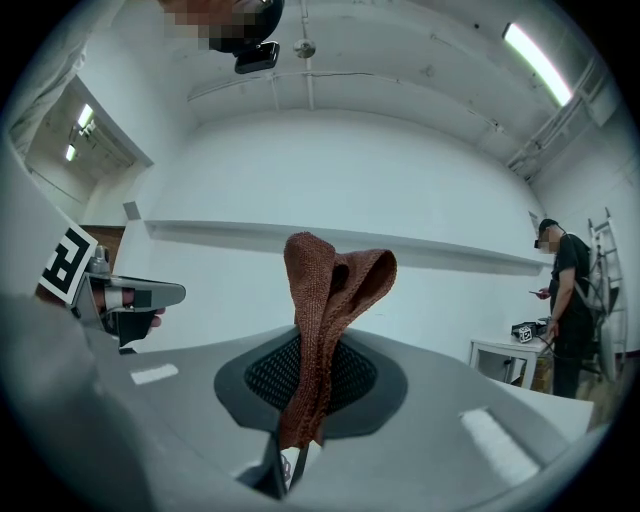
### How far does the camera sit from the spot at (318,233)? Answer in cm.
96

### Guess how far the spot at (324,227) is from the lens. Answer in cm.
90

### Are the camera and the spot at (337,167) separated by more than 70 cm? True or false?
True.

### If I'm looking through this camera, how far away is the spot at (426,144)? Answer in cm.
117

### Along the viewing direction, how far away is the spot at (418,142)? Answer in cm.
118

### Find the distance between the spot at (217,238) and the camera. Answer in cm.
103

